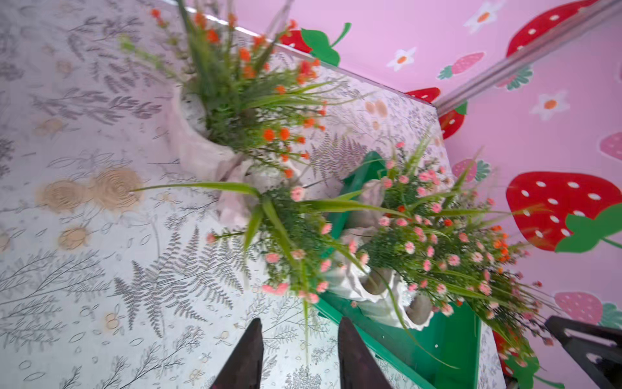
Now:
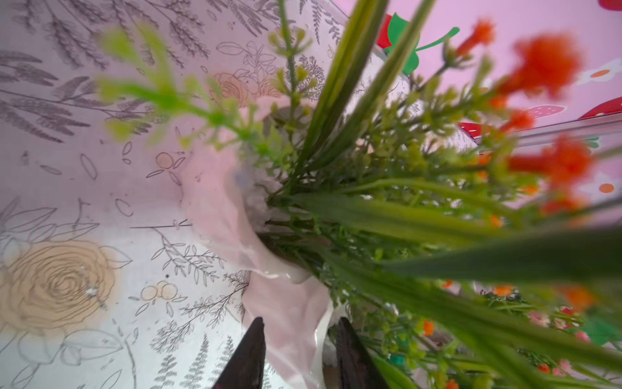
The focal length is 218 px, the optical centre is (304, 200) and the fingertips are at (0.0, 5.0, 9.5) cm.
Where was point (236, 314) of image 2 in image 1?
[215, 216]
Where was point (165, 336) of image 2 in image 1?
[172, 221]
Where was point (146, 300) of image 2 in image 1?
[159, 200]
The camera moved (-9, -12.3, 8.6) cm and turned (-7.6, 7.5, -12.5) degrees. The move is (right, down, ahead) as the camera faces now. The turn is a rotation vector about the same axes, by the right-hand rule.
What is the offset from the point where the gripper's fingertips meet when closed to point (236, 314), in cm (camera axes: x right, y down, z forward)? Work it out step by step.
Same point in image 1: (215, 216)
Lens distortion: small
Without the rotation = (215, 216) rotated by (7.6, -7.5, 12.5) degrees = (181, 163)
Parallax in y = 163 - 314 = -151 px
Pixels from centre = 163 - 200 = -37 px
Depth = (focal length * move down - pixels from centre * move ahead) / parallax = (218 * (-12.3) - (-37) * 8.6) / (-151) = (-2681.4 - (-318.2)) / (-151) = -2363.2 / (-151) = 15.7 cm
Right of the camera: about -4.8 cm
Down from the camera: about 7.7 cm
Offset = (right, down, depth) - fingertips = (-4.8, 7.7, 15.7) - (0.0, 5.0, 9.5) = (-4.8, 2.7, 6.2) cm
Between the fingers? no
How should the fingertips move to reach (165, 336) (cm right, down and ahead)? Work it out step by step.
Same point in image 1: (172, 221)
Lens distortion: small
Without the rotation = (172, 221) rotated by (7.6, -7.5, 12.5) degrees = (130, 157)
Parallax in y = 157 - 336 = -179 px
Pixels from centre = 157 - 200 = -43 px
Depth = (focal length * move down - pixels from centre * move ahead) / parallax = (218 * (-12.3) - (-43) * 8.6) / (-179) = (-2681.4 - (-369.8)) / (-179) = -2311.6 / (-179) = 12.9 cm
Right of the camera: about -8.3 cm
Down from the camera: about 7.6 cm
Offset = (right, down, depth) - fingertips = (-8.3, 7.6, 12.9) - (0.0, 5.0, 9.5) = (-8.3, 2.6, 3.4) cm
Between the fingers? no
